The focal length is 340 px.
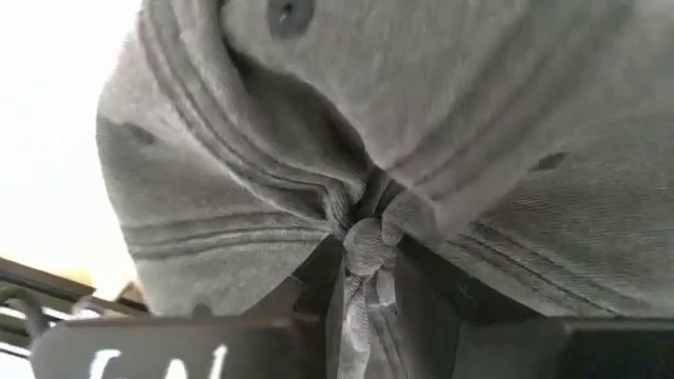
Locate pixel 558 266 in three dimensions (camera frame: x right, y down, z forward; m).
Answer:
(0.076, 0.026, 0.117)

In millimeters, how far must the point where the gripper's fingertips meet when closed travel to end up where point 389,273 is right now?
9

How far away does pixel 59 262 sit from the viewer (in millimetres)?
202

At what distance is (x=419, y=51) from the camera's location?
0.337 ft

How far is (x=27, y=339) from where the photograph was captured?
0.218 metres

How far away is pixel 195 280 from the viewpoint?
0.136m

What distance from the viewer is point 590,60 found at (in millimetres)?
104

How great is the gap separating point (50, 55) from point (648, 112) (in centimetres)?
22.1

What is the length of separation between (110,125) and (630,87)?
17.3 cm

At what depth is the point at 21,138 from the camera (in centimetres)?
15.9

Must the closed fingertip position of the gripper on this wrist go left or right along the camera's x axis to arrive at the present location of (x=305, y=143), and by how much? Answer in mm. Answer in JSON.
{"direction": "left", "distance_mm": 21}

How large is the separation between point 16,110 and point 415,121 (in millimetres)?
175

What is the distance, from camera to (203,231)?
0.128 metres

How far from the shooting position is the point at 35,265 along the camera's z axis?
20.5 cm

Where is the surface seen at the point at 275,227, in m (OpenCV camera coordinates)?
(-0.023, 0.013, 0.123)

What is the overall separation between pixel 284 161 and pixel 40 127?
0.131 m

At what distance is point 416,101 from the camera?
0.107m

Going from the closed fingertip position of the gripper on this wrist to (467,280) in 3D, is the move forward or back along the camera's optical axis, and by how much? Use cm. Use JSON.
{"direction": "back", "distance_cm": 3.7}

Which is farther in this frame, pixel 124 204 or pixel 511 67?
pixel 124 204

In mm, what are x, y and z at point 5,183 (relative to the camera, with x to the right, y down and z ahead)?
(-172, -5, 174)

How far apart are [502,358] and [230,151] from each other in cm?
9.5

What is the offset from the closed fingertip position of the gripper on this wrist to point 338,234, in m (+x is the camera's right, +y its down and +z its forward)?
(-0.011, -0.005, 0.004)

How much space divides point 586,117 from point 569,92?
10 mm

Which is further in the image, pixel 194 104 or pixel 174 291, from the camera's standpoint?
pixel 174 291

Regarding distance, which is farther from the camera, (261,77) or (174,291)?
(174,291)
